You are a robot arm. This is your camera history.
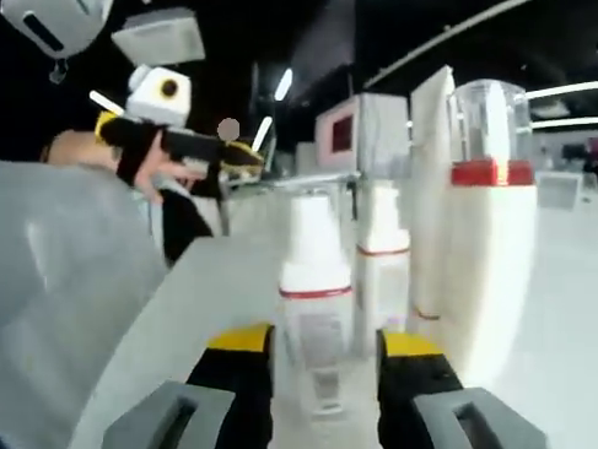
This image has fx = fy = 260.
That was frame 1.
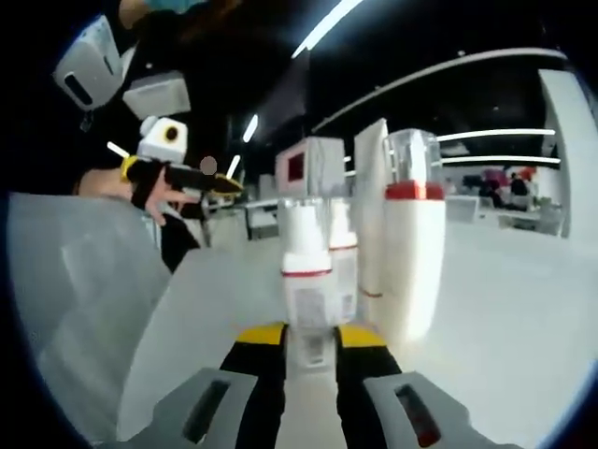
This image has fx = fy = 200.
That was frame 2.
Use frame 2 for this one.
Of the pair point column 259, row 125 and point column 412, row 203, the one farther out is point column 259, row 125.
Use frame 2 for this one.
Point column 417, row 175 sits 118 mm from the camera.
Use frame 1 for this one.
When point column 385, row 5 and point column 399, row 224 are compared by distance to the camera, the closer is point column 399, row 224.
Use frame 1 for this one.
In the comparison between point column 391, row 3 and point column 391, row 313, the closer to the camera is point column 391, row 313.
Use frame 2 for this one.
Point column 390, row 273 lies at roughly 129 mm from the camera.
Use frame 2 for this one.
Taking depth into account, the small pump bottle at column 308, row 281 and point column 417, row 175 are 99 mm apart.
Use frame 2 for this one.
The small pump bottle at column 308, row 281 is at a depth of 99 mm.
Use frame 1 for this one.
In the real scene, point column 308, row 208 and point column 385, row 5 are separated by 3234 mm, point to point.
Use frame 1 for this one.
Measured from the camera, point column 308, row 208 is 98 mm away.
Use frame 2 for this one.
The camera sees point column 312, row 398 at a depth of 94 mm.
